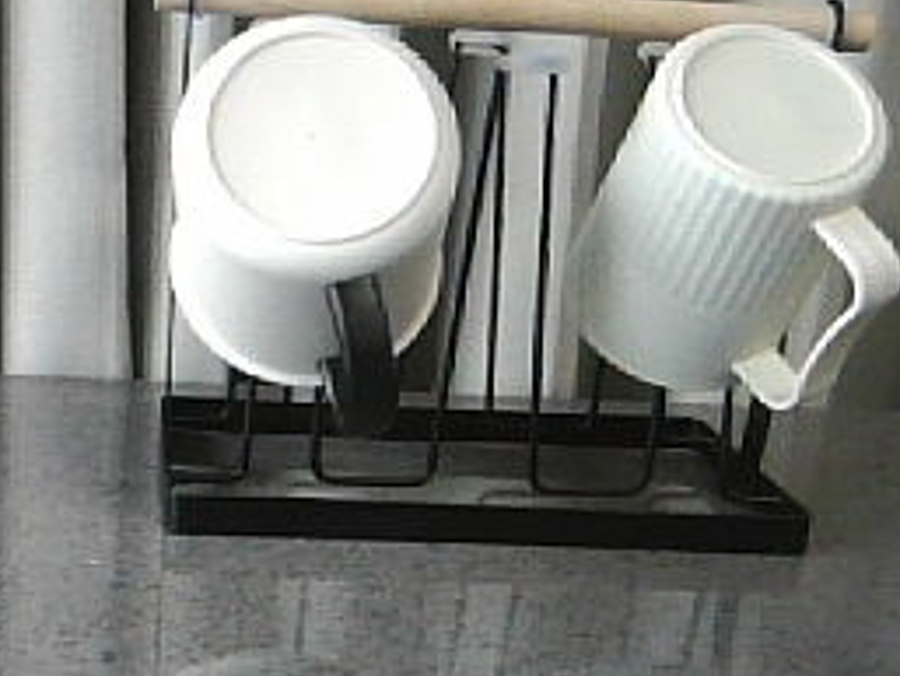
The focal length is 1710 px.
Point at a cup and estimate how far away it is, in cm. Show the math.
Location: (754, 145)
Edge pixels: (672, 389), (838, 57)
Size in the image = √((838 - 672)² + (389 - 57)²) = 371 px
Real size ≈ 11.6 cm
Distance = focal length · real size / size in the image = 1710 · 11.6 / 371 = 53.5 cm
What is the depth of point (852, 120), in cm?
53.4
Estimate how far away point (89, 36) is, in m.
0.70
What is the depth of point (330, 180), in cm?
50.3
